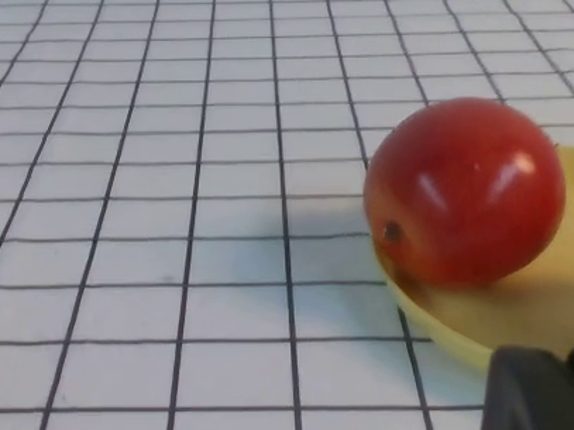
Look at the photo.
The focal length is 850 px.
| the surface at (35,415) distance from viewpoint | 0.322 meters. |
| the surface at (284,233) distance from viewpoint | 0.428 meters. |
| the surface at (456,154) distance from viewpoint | 0.341 meters. |
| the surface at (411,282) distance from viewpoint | 0.382 meters. |
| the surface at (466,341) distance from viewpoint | 0.329 meters. |
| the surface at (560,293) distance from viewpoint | 0.381 meters. |
